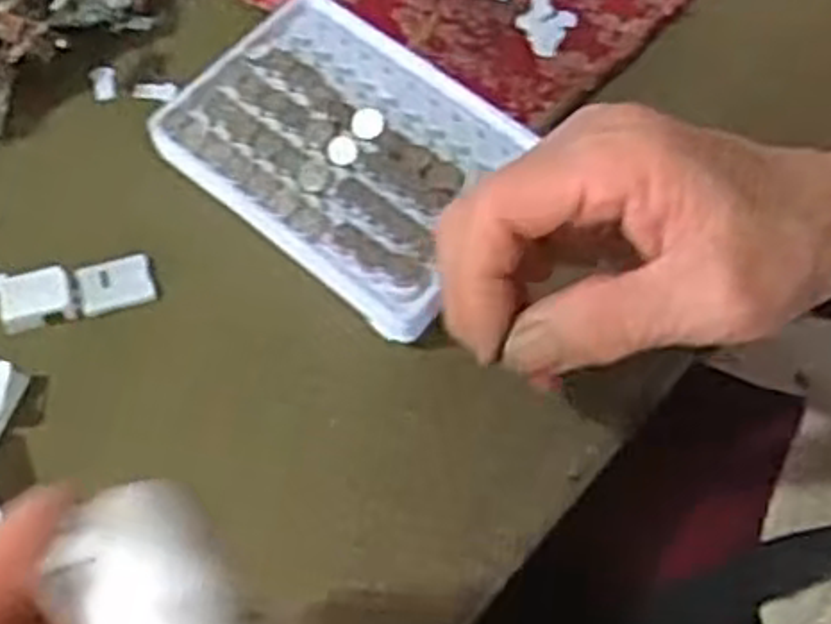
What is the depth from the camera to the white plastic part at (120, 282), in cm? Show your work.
Opposite edges: (73, 296), (154, 277)
Physical span across the view ≈ 3.1 cm
Apparent span = √((154 - 73)² + (296 - 277)²) = 83 px
Focal length ≈ 1150 px
Distance from the camera = focal length × physical span / apparent span = 1150 × 3.1 / 83 = 43.0 cm
